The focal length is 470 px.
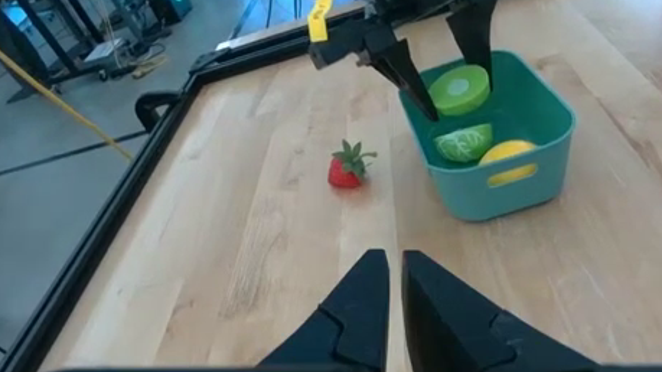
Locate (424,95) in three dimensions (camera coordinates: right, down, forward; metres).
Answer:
(0.072, -0.069, 0.358)

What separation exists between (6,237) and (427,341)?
9.280ft

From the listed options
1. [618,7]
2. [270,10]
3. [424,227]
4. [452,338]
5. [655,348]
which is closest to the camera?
[452,338]

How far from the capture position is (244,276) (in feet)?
1.257

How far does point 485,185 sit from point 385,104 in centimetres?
23.3

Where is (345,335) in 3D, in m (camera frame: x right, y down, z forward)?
(0.002, 0.021, 0.066)

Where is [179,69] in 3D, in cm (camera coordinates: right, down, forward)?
(-109.6, -84.1, 345.6)

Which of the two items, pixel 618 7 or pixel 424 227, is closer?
pixel 424 227

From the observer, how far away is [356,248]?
1.184 feet

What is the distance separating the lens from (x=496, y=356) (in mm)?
59

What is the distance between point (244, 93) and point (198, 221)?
26.9 centimetres

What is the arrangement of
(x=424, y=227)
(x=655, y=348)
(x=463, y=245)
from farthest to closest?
(x=424, y=227) > (x=463, y=245) > (x=655, y=348)

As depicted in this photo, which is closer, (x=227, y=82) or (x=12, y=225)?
(x=227, y=82)

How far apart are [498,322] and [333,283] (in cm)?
27.8

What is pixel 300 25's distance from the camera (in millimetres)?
763

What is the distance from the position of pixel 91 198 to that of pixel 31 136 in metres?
1.505

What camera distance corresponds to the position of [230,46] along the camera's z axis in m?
0.788

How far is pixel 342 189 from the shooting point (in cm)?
42.4

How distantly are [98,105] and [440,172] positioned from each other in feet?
12.013

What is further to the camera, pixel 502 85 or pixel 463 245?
pixel 502 85

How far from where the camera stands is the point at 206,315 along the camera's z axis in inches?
14.28

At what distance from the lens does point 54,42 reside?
3.722 m

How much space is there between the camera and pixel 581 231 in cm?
29.8
